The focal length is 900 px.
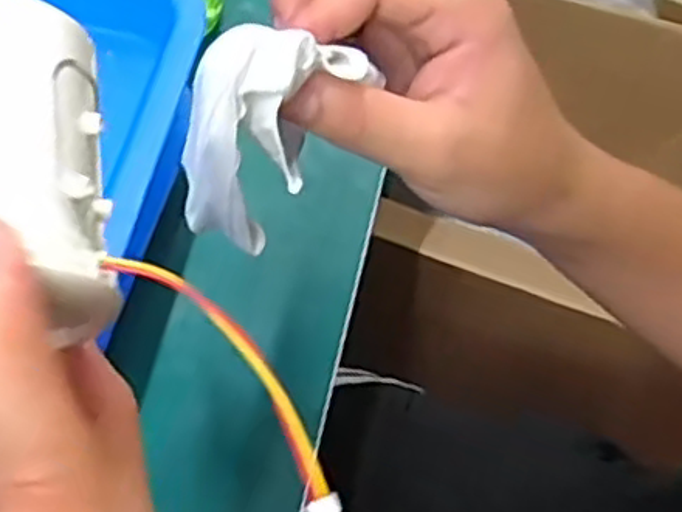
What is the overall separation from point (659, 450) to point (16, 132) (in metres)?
0.72

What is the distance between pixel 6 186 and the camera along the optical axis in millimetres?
145

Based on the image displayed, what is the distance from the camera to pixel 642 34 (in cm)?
94.7

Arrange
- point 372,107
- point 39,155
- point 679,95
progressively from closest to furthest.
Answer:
point 39,155
point 372,107
point 679,95

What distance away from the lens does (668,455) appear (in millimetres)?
766

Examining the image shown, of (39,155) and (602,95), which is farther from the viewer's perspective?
(602,95)

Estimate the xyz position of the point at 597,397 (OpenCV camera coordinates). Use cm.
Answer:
(21.1, 11.7, 78.8)

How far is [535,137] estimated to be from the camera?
1.017ft

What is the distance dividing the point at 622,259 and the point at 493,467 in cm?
28.9

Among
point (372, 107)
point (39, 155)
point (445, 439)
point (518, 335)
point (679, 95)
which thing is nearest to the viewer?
point (39, 155)

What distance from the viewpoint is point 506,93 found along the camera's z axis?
0.30 meters

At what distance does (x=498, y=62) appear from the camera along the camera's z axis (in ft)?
0.99

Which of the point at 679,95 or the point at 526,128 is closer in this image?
the point at 526,128

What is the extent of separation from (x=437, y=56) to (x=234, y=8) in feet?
0.82

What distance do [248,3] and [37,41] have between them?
0.38m

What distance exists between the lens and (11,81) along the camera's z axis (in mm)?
150

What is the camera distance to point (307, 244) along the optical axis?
1.488 ft

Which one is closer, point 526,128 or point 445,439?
point 526,128

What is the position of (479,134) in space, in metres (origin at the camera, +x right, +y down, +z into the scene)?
(0.044, -0.040, 0.297)

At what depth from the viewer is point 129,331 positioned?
431mm

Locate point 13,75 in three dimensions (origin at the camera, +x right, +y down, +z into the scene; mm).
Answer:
(-58, -32, 150)

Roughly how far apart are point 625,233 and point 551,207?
0.125 ft

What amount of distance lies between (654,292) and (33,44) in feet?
0.94
